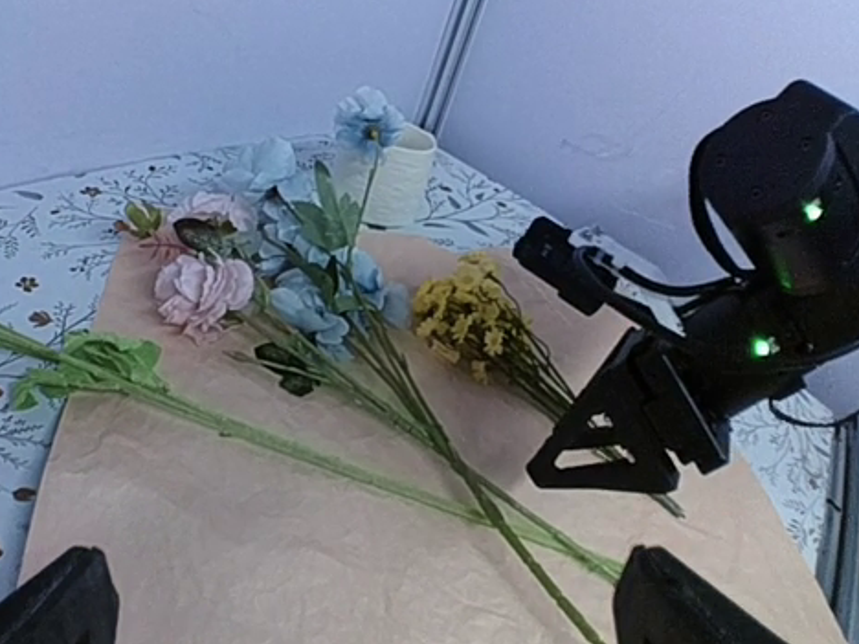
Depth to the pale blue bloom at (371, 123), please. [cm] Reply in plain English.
The pale blue bloom at (371, 123) has a depth from the camera of 50.5 centimeters.
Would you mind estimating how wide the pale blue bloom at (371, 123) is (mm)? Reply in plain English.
Side to side, the width of the pale blue bloom at (371, 123) is about 54 millimeters.
